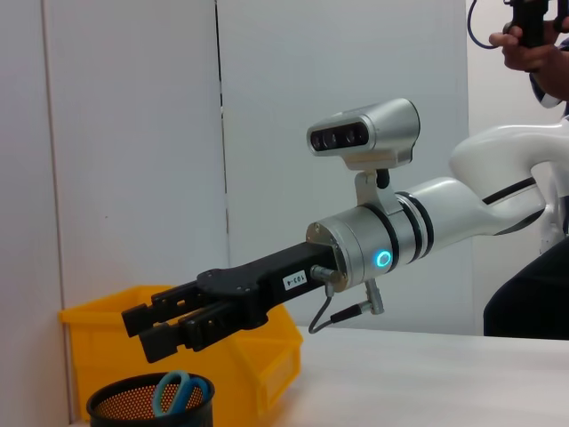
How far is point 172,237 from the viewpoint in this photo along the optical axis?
0.773 meters

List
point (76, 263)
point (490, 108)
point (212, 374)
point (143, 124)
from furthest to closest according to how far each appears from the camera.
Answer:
point (490, 108) → point (143, 124) → point (76, 263) → point (212, 374)

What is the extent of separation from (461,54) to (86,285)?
628mm

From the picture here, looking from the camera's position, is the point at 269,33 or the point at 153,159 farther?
the point at 269,33

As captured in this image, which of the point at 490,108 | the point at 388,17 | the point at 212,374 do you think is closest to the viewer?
the point at 212,374

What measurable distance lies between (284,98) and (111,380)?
1.762 feet

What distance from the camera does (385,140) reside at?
0.394 metres

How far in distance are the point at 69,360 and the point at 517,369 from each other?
51.8 centimetres

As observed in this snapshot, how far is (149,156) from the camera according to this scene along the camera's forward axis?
0.724 meters

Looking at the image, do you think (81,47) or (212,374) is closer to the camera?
(212,374)

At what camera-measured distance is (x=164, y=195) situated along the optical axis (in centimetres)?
75.4

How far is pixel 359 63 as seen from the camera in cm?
86.7

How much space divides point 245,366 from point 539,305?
3.004 feet

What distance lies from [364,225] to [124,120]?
377 millimetres

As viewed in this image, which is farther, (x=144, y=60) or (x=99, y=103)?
(x=144, y=60)

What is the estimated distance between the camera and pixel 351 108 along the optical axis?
0.877 m

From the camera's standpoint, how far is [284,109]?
0.906 m

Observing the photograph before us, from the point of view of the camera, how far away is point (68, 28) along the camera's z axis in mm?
583

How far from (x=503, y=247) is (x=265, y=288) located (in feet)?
8.428

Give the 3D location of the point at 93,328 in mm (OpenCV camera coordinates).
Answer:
(-185, 113, 547)

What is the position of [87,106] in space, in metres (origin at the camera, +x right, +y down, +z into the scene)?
(-0.212, -0.122, 0.608)

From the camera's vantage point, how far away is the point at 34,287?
0.530 metres

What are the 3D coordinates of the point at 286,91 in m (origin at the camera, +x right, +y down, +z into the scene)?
(0.014, -0.208, 0.902)
